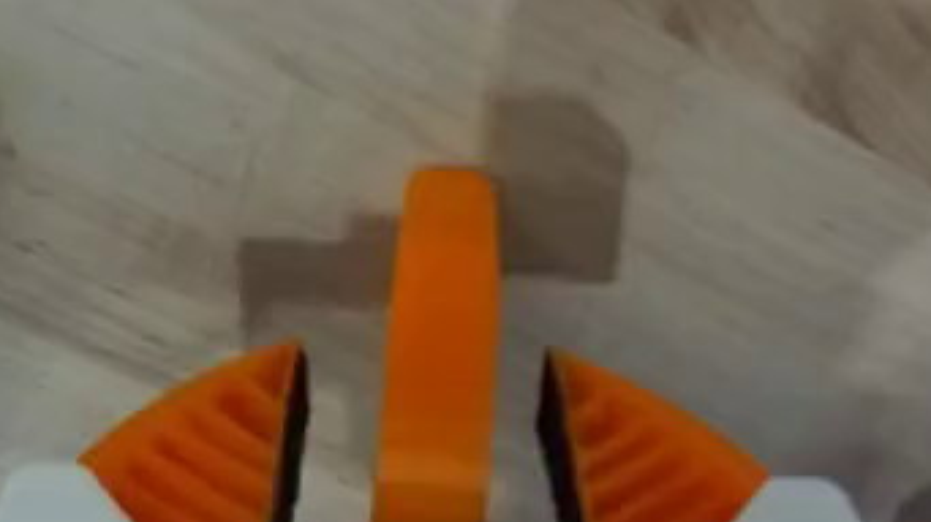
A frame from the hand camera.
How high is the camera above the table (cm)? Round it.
22 cm
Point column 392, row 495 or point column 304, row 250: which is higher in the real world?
point column 392, row 495
